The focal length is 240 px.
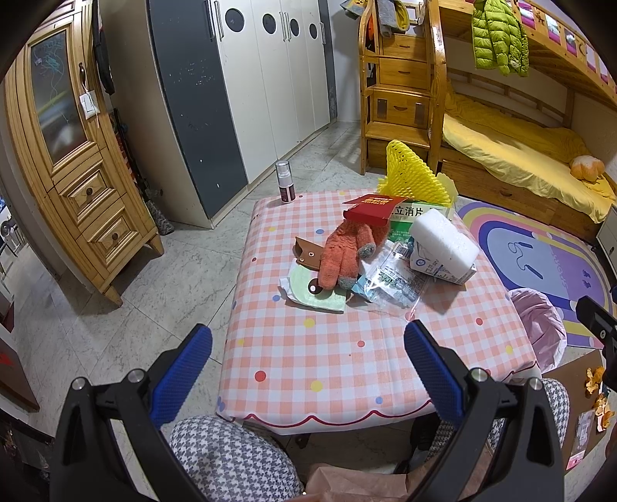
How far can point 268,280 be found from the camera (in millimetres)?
381

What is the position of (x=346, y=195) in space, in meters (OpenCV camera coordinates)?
(0.090, -0.151, 0.532)

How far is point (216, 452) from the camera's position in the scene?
0.189m

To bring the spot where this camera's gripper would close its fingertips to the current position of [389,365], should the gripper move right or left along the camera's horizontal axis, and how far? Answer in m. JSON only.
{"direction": "right", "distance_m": 0.102}

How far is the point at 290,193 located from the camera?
0.520 meters

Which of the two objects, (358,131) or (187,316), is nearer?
(187,316)

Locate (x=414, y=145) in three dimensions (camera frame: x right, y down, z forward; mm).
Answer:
(642, -691, 1198)

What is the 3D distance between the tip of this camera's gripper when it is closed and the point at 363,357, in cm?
18.2

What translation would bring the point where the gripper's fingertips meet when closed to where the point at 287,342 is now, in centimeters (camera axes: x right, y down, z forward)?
(-2.6, 7.3, 17.2)

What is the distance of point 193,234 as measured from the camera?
1.219 metres

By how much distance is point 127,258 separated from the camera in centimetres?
88.8

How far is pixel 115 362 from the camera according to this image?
70.0 cm

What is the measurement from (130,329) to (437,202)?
3.924ft

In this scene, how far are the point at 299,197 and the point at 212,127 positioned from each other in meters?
0.811

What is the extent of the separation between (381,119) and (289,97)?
70.4 cm

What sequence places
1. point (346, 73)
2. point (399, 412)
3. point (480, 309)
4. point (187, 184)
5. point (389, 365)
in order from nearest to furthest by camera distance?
point (399, 412) → point (389, 365) → point (480, 309) → point (187, 184) → point (346, 73)

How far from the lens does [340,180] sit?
144.8cm

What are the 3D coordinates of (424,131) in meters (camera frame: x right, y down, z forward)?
(0.811, -0.893, 1.320)

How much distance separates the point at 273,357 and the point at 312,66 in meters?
2.299

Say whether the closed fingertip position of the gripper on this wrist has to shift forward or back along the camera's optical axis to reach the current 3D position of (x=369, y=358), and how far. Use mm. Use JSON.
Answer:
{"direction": "forward", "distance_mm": 142}

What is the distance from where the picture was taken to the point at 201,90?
0.819m

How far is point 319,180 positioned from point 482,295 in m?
1.318

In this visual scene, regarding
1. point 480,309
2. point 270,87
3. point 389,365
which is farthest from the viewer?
point 270,87

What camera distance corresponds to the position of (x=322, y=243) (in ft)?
1.402

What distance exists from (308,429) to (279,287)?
0.704ft
